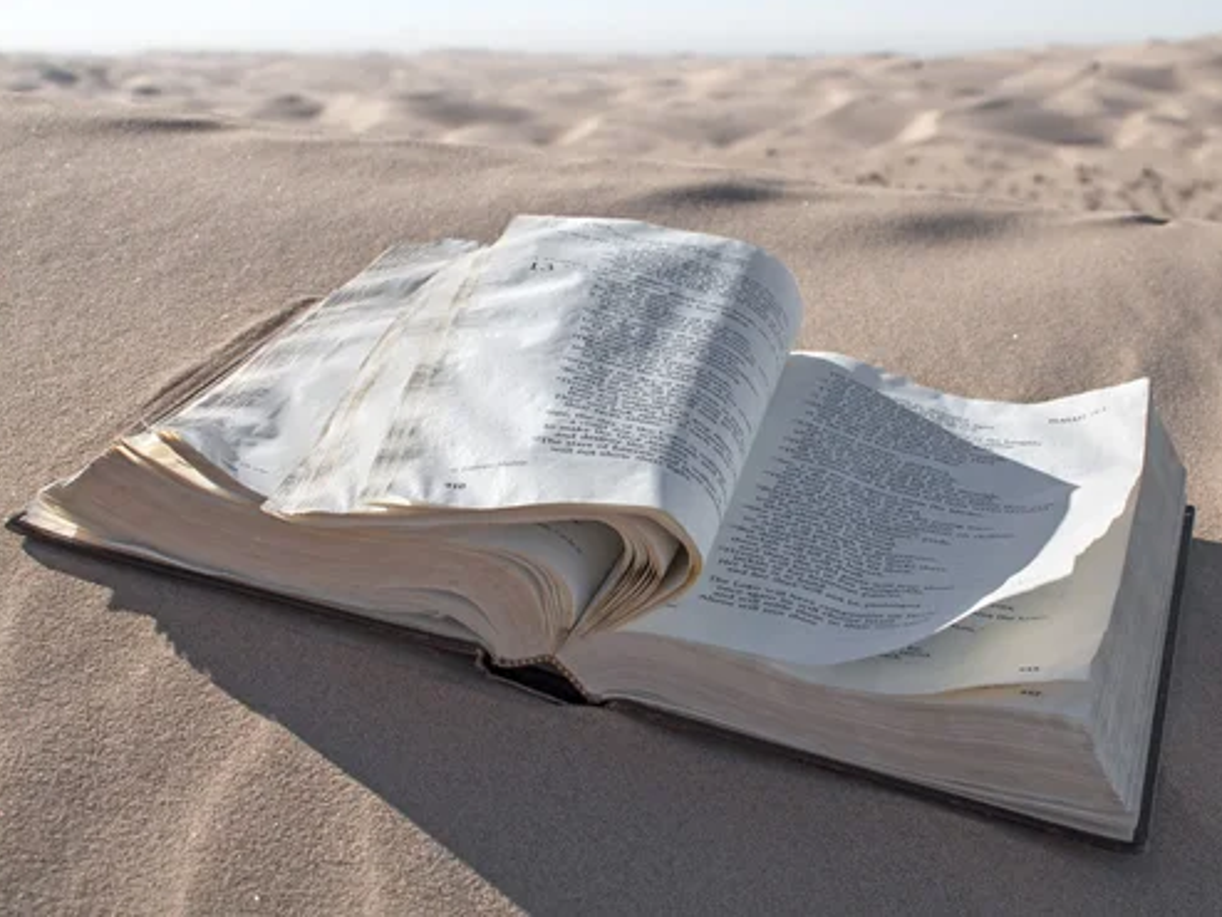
Query: Can you tell me whether the open book or the book page at pixel (x=901, y=514) is closer to the camera?
[A] the open book [B] the book page
Result: [A]
Query: Tell me the actual length of the black book cover.
[A] 29.7 centimeters [B] 17.8 centimeters [C] 49.5 centimeters
Result: [A]
Query: Say how far the book page at pixel (x=901, y=514) is from the open book at pixel (x=685, y=516).
[A] 6.2 centimeters [B] 4.3 centimeters [C] 8.8 centimeters
Result: [C]
